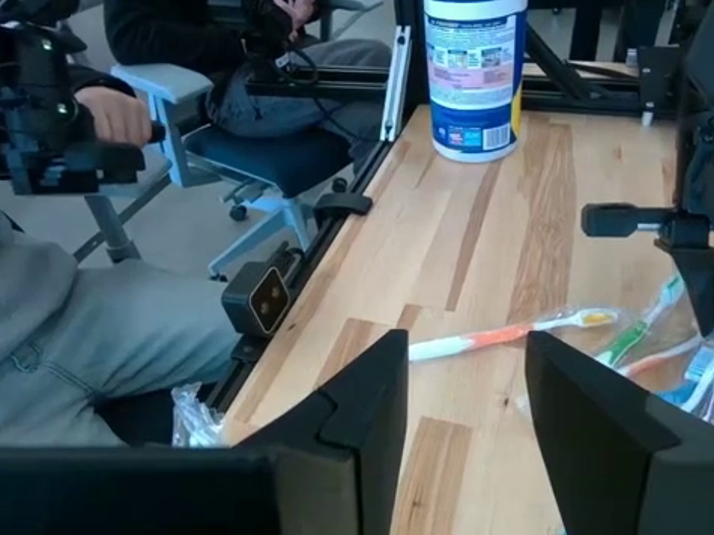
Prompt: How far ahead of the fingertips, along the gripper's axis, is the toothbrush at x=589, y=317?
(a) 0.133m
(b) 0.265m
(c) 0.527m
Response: (b)

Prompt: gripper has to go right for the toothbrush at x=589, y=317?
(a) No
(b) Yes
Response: (b)

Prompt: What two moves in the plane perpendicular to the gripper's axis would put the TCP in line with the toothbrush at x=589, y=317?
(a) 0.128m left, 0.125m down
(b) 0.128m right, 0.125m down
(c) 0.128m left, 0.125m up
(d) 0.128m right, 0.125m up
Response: (b)

